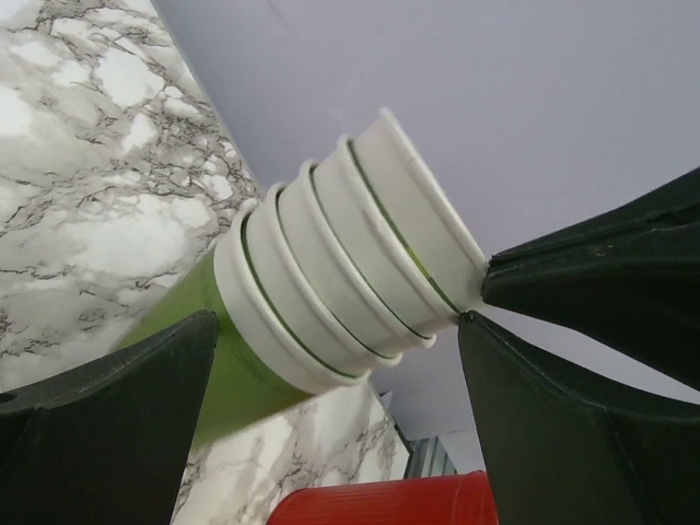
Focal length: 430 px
1. What's the depth of the surface at column 436, row 377 in this frame? I need it in inches. Leave out the unit.
19.1
2. Can you tell how far the surface at column 649, row 225 is from the camera? I need it in inches. Leave out the unit.
4.0
3. How far back from the lens is the surface at column 587, row 108? I need it in inches. Leave out the unit.
13.2
4. What's the extra depth of the surface at column 107, row 283 beyond the surface at column 109, row 421? I need it in inches. Leave out the unit.
6.1
5. what depth is the surface at column 550, row 444 at
I need it in inches. Leave out the unit.
3.2
6. depth of the surface at column 216, row 298
I need it in inches. Leave out the unit.
6.3
